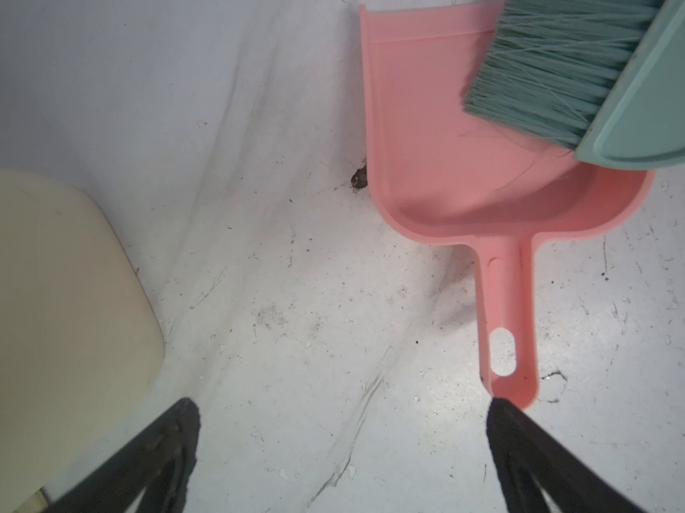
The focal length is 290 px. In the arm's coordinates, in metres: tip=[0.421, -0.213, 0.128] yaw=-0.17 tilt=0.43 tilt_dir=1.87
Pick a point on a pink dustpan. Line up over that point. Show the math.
Pink dustpan: at (471, 184)
Where the gripper would land: (373, 318)
Error right in the image ≈ 0.060 m
Error up in the image ≈ 0.082 m
Image right, in the arm's axes = (cos(yaw), sin(yaw)) = (cos(-0.17), sin(-0.17)) = (0.986, -0.169)
Image up, in the arm's axes = (-sin(yaw), cos(yaw)) = (0.169, 0.986)
Move = error right × image right + error up × image up = 0.060 × (0.986, -0.169) + 0.082 × (0.169, 0.986) = (0.073, 0.071) m
Target = tip + move = (0.421, -0.213) + (0.073, 0.071) = (0.494, -0.142) m
Distance to move = √(0.073² + 0.071²) = 0.102 m
Lined up before the move (within 0.02 m)? 0.102 ≥ 0.02, so no
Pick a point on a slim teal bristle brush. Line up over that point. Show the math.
Slim teal bristle brush: at (633, 81)
Where the gripper would land: (373, 318)
Error right in the image ≈ 0.114 m
Error up in the image ≈ 0.115 m
Image right, in the arm's axes = (cos(yaw), sin(yaw)) = (cos(-0.17), sin(-0.17)) = (0.986, -0.169)
Image up, in the arm's axes = (-sin(yaw), cos(yaw)) = (0.169, 0.986)
Move = error right × image right + error up × image up = 0.114 × (0.986, -0.169) + 0.115 × (0.169, 0.986) = (0.132, 0.094) m
Target = tip + move = (0.421, -0.213) + (0.132, 0.094) = (0.553, -0.119) m
Distance to move = √(0.132² + 0.094²) = 0.162 m
Lined up before the move (within 0.02 m)? 0.162 ≥ 0.02, so no
